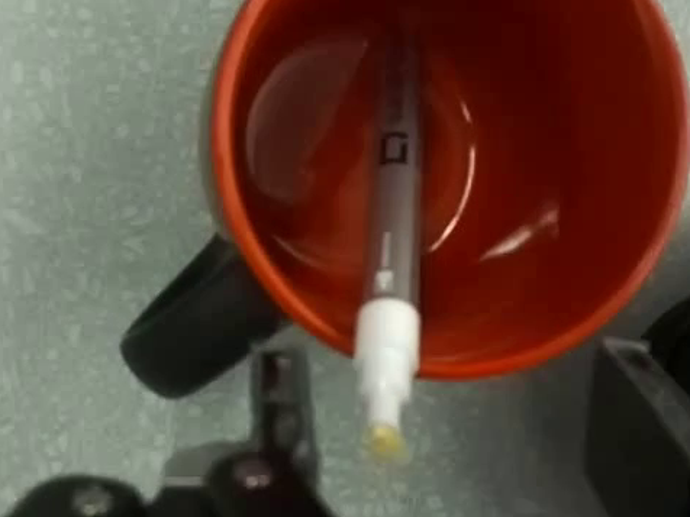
From this vantage point, how far off is the spot at pixel (132, 497), in centimeters? Just the number.
=> 11.9
Depth to the mug at (551, 148), please. (in centimeters) Just the number.
=> 23.9
How far from the camera would you say the pen at (393, 220) is, in centimeters? Just the number.
=> 20.1
How far from the camera would you say the spot at pixel (650, 307) is, in centimeters? Just the number.
=> 29.6
